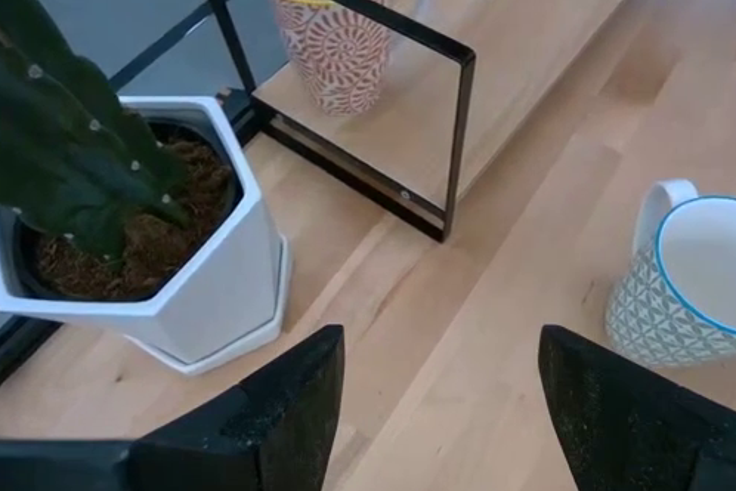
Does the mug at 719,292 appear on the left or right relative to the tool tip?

Right

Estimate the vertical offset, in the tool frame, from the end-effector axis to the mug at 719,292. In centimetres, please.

6.6 cm down

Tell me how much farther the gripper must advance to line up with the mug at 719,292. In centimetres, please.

17.8 cm

